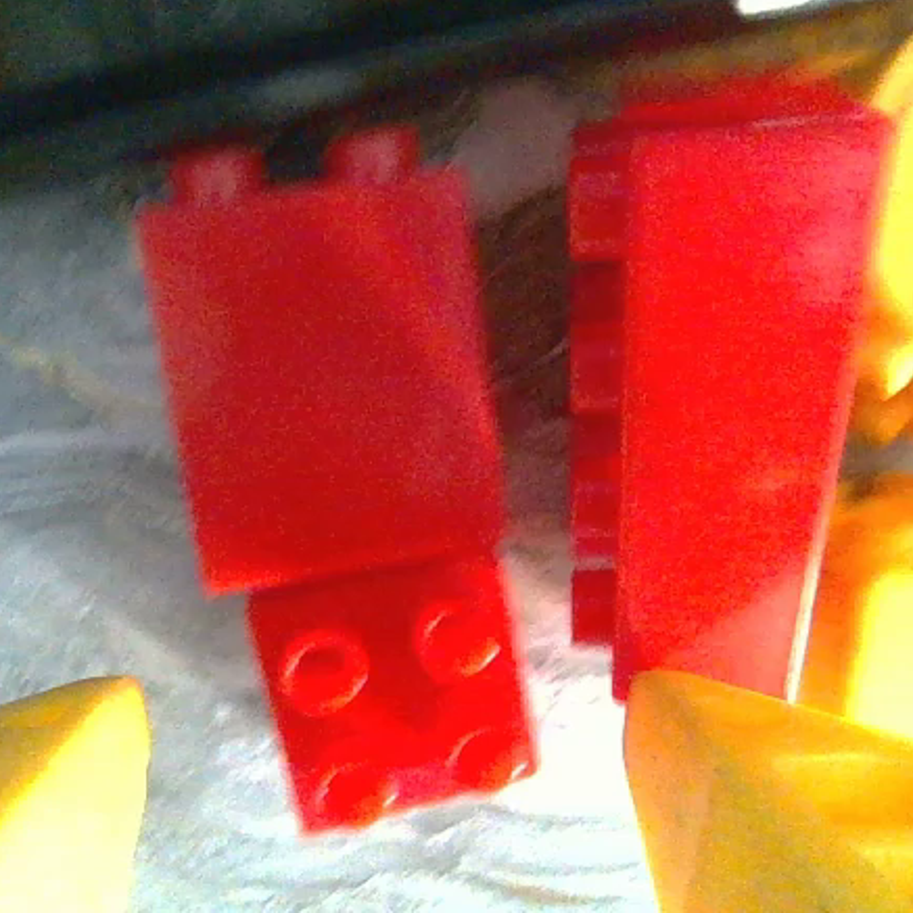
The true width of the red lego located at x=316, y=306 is 3.2 cm.
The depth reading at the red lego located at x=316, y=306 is 7.9 cm.
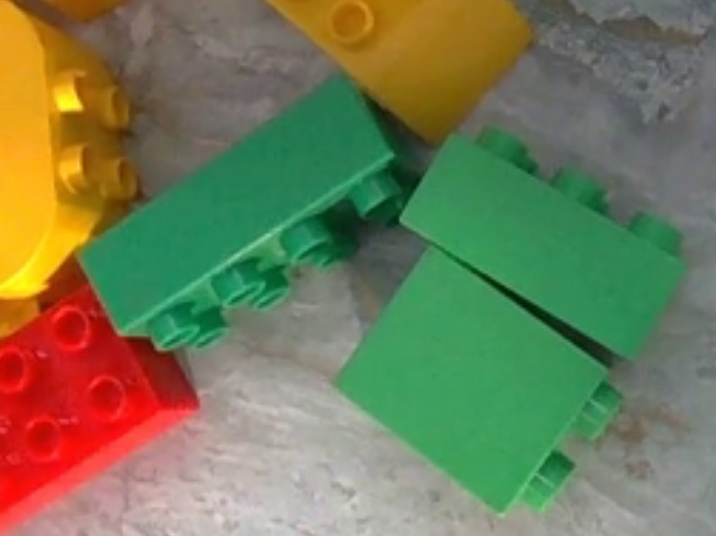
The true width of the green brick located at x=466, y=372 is 3.8 cm.
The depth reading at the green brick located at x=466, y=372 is 19.5 cm.
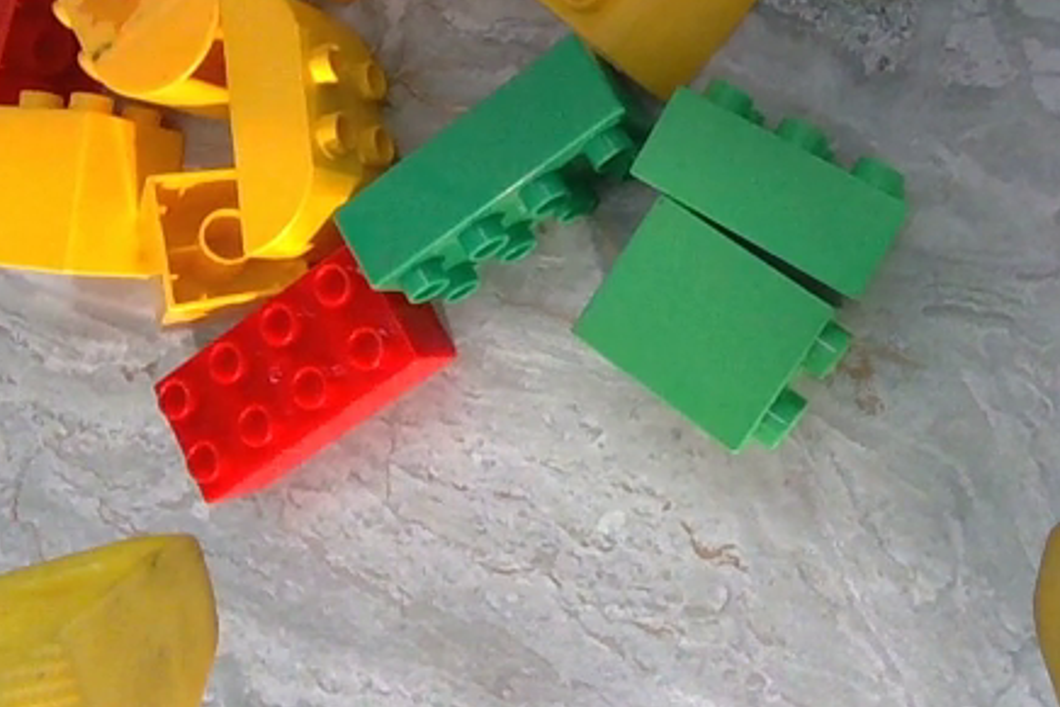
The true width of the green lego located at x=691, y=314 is 3.8 cm.
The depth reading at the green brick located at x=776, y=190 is 17.2 cm.
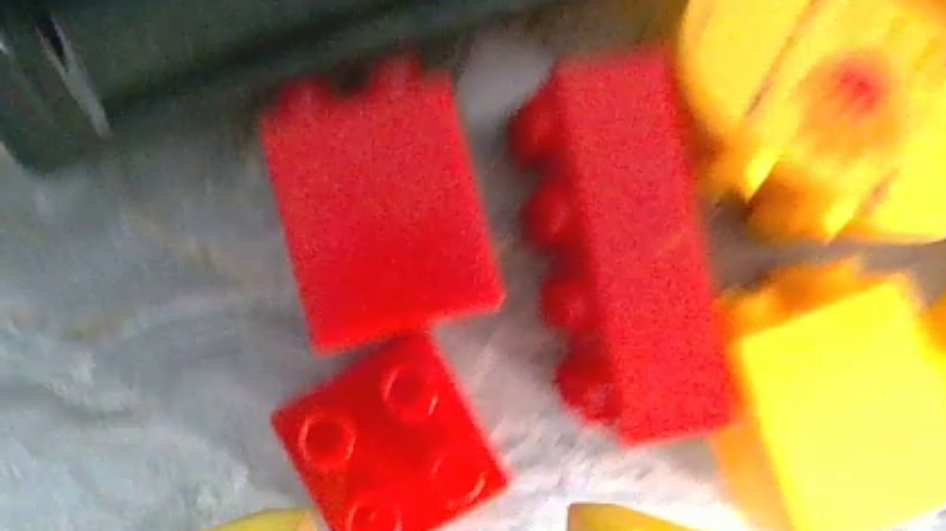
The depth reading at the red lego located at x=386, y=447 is 15.5 cm.
